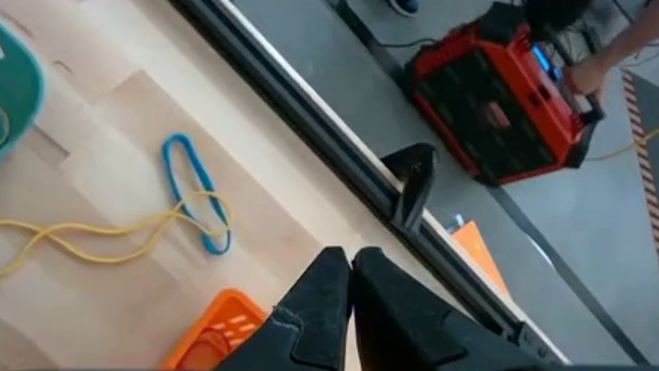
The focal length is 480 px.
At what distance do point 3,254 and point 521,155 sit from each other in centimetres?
152.6

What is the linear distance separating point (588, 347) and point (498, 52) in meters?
1.281

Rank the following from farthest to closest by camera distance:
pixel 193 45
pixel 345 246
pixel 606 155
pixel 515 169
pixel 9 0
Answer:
1. pixel 606 155
2. pixel 515 169
3. pixel 345 246
4. pixel 193 45
5. pixel 9 0

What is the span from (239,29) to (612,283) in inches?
89.32

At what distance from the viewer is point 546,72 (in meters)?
1.422

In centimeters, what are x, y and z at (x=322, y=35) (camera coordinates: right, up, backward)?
(-2.4, 48.5, -156.7)

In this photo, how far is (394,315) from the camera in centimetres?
7.4

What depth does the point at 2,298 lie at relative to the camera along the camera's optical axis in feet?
0.784

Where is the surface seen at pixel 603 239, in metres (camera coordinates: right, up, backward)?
(1.207, -0.238, -2.179)

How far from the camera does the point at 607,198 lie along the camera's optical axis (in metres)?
2.293

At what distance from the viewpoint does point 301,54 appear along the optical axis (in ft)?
4.908

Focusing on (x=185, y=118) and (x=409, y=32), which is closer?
(x=185, y=118)

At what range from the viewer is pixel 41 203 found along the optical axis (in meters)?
0.260

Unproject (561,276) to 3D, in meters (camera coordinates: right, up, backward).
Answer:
(0.918, -0.361, -1.951)

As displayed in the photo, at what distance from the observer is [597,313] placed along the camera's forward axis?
2.016 m

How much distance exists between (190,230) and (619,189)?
2544 mm

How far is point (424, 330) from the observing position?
69mm

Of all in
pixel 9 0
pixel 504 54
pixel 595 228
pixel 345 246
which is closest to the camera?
pixel 9 0

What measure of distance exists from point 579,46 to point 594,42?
0.567 feet

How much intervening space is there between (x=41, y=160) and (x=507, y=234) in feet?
5.846

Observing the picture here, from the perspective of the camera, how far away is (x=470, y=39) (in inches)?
54.78

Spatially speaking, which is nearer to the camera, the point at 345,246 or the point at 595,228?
the point at 345,246
